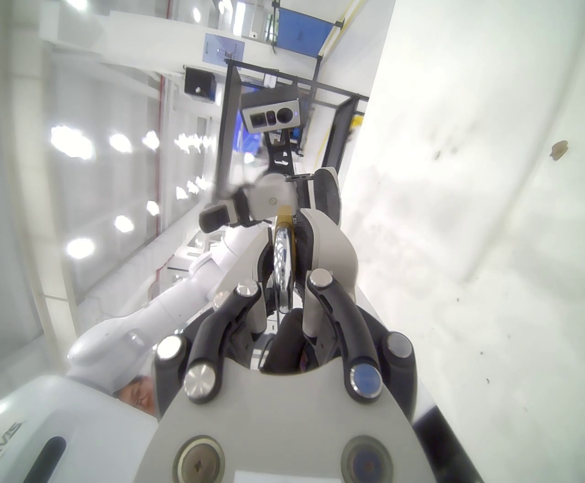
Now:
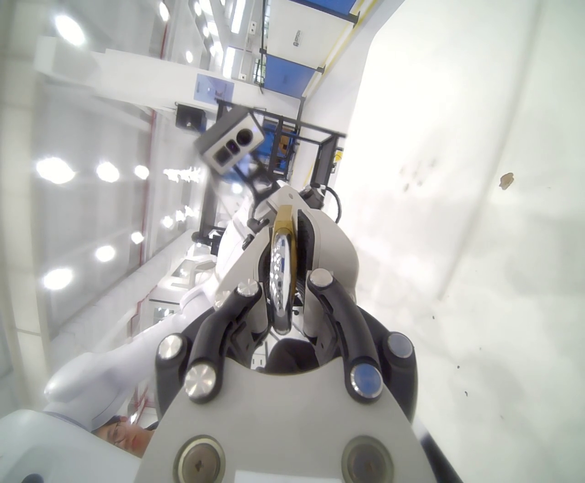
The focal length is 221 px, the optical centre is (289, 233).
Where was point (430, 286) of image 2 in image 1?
[456, 266]
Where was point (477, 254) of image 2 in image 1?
[516, 233]
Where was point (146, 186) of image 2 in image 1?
[158, 157]
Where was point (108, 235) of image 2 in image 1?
[124, 205]
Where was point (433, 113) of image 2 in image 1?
[475, 67]
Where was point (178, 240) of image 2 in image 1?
[192, 211]
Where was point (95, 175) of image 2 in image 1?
[109, 145]
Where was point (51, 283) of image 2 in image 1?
[74, 253]
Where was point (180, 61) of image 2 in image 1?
[188, 21]
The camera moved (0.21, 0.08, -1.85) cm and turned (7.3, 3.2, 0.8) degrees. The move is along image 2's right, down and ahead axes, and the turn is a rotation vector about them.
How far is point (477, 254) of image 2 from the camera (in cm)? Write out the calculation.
In image 1: (516, 233)
Lens distortion: too large to triangulate
Depth ≈ 19.1 cm
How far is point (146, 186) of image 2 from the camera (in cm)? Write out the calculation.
In image 1: (158, 157)
Lens distortion: small
Without the rotation = (158, 157) rotated by (-7.3, -3.2, -0.8) degrees = (145, 187)
Shift in x = 145 - 146 = -1 px, too small to triangulate
Depth ≈ 499.6 cm
